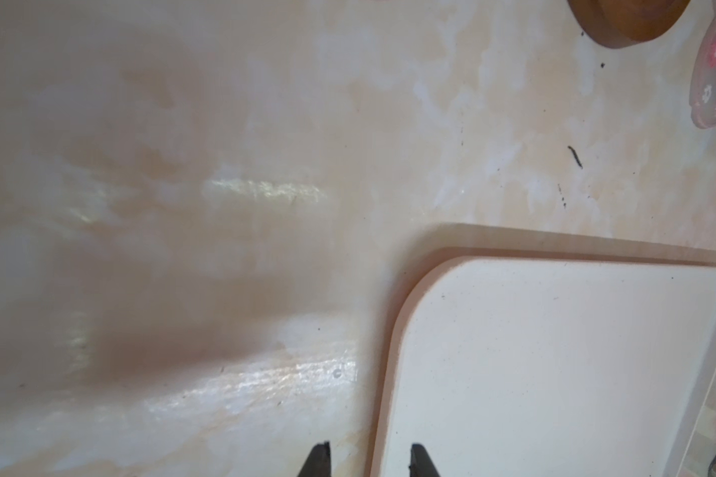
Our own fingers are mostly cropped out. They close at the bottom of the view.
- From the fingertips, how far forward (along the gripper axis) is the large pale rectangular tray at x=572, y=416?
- Looks like 10.0 centimeters.
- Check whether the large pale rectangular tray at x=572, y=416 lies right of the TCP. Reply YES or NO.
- YES
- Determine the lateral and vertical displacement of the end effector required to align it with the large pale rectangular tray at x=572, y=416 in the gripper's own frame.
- Shift 13.9 centimeters to the right and 10.1 centimeters down.
